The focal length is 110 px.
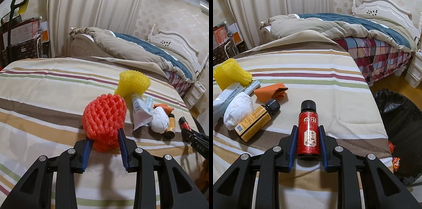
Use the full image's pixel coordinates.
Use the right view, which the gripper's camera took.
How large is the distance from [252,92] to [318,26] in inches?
14.13

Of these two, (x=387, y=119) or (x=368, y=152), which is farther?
(x=387, y=119)

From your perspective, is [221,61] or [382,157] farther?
[221,61]

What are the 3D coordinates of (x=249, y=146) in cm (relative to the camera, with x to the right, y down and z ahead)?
(-8.6, 5.5, 10.9)

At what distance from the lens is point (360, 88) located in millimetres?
176

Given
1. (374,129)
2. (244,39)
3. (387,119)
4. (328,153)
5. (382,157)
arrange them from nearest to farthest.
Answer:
(328,153) < (382,157) < (374,129) < (387,119) < (244,39)

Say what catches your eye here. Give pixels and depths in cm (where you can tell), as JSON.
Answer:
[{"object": "white wad", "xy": [237, 110], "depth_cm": 10.9}, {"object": "white packet", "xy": [225, 98], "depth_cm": 12.8}, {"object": "striped table", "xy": [308, 72], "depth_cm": 20.2}, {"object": "yellow foam net", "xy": [230, 74]}, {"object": "black trash bag", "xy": [402, 122]}, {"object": "red bottle", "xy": [308, 129], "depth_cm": 10.7}]

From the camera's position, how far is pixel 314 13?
1.553 metres

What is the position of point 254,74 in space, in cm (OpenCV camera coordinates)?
(-14.4, -6.9, 20.7)

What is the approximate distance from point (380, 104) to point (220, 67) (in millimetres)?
400

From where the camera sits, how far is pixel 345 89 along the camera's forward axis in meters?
0.172

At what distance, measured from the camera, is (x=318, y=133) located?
0.361ft

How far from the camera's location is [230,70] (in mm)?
134

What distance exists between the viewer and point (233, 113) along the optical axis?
0.105 m

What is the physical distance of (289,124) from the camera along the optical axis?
5.21 inches

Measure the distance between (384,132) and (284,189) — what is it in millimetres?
141

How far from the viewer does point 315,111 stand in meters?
0.128

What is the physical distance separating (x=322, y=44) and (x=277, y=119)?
251 mm
